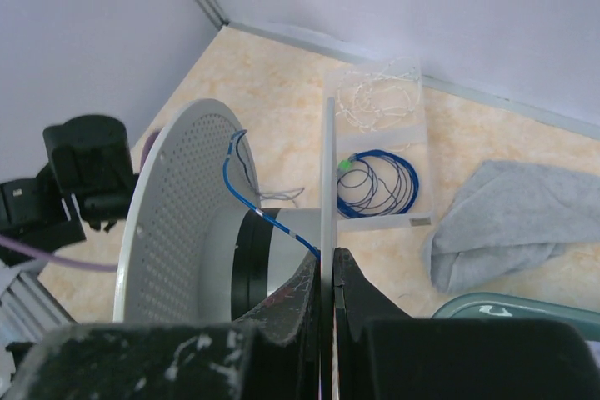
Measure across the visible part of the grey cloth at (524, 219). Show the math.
Physical span ≈ 15.4 cm
Edge pixels: (505, 160), (540, 264)
Span in the image = √((540 - 505)² + (264 - 160)²) = 110 px
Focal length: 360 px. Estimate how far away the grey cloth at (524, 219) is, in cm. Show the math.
Depth = focal length · physical span / span in the image = 360 · 15.4 / 110 = 50.4 cm
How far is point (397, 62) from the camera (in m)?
0.626
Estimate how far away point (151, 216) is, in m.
0.127
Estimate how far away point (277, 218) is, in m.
0.186
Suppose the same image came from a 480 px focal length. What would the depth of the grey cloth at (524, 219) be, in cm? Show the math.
Depth = focal length · physical span / span in the image = 480 · 15.4 / 110 = 67.2 cm
